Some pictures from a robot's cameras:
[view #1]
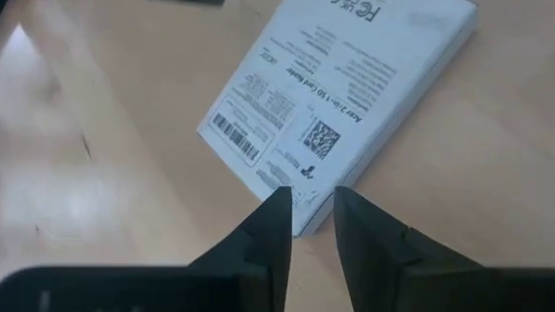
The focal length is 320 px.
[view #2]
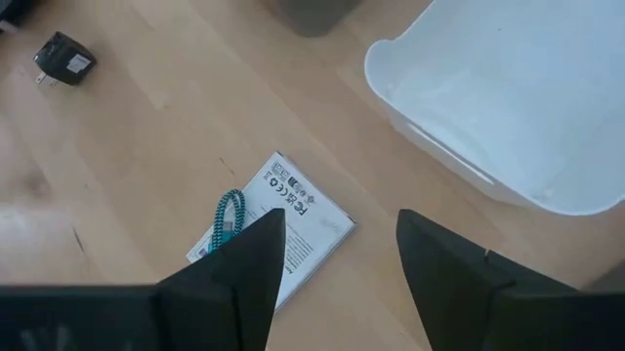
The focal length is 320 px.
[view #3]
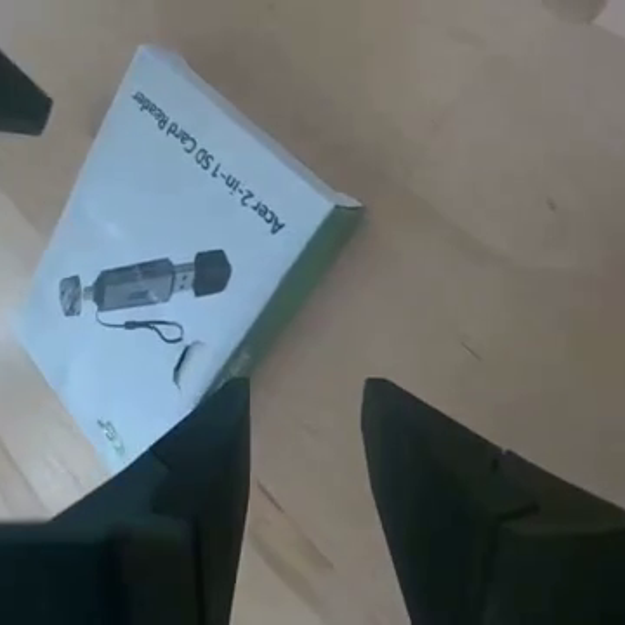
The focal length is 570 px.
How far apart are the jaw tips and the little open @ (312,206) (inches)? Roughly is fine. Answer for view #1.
1 inch.

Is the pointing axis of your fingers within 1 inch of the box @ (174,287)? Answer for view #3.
Nope.

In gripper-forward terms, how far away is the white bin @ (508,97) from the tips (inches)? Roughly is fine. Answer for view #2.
5 inches.

